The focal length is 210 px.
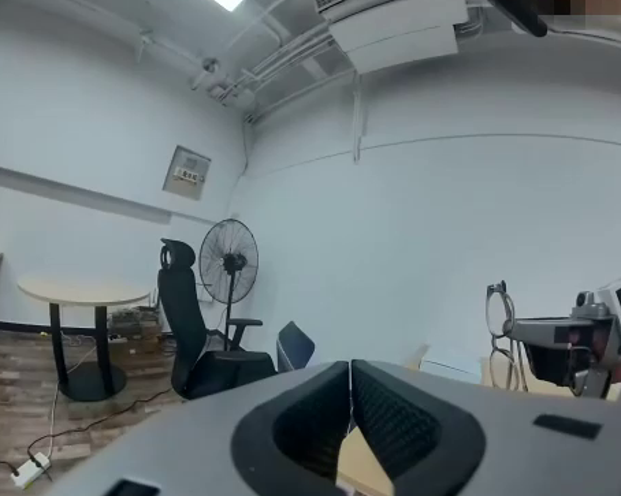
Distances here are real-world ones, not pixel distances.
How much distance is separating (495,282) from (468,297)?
0.176 metres

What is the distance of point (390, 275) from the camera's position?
1.262 meters

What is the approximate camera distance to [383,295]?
1269 mm

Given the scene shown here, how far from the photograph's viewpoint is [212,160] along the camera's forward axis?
250.2 centimetres

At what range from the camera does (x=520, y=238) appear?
77.5 centimetres

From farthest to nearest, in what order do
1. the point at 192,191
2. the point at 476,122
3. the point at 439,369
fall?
the point at 192,191 > the point at 476,122 > the point at 439,369

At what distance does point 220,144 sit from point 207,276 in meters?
1.745

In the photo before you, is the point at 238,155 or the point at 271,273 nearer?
the point at 271,273

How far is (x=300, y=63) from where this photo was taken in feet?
5.837

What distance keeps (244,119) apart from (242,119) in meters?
0.021

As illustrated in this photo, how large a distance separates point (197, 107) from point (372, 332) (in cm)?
314.0

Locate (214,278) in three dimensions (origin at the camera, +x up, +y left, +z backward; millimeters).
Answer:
(-296, 972, -2016)

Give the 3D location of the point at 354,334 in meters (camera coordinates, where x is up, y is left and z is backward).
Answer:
(-0.608, -0.300, -1.354)

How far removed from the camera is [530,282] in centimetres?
71.0

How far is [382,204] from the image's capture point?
1.389m

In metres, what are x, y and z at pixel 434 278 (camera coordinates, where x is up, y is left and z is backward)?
(-0.180, -0.728, -1.075)

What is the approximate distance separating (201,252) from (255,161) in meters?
1.408

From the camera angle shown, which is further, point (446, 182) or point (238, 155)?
point (238, 155)

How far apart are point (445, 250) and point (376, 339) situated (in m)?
0.725

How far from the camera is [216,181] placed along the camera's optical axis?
2.582m

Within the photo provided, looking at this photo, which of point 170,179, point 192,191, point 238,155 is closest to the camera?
point 170,179

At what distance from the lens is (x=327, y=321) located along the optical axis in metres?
1.526

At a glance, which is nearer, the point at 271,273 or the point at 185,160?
the point at 271,273
